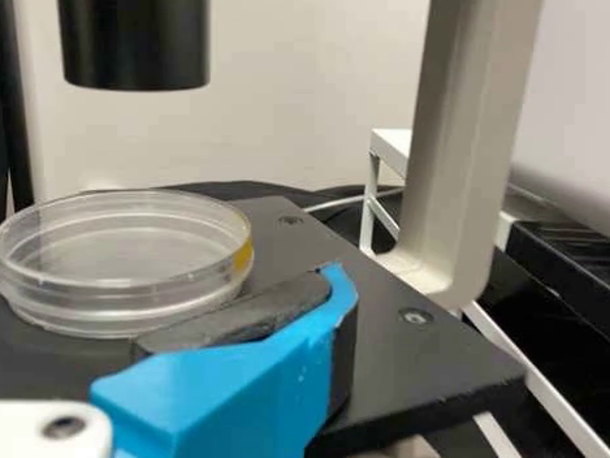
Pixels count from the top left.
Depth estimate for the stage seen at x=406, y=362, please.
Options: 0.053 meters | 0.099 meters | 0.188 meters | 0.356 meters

0.188 meters

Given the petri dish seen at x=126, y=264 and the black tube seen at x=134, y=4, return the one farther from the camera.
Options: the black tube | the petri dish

the petri dish

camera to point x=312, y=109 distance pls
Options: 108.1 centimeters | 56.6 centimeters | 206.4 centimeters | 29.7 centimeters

108.1 centimeters

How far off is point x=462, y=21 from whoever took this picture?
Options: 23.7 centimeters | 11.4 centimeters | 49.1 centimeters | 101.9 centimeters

23.7 centimeters

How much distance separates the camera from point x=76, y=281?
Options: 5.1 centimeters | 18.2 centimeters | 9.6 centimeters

18.2 centimeters

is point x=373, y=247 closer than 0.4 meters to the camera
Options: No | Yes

No

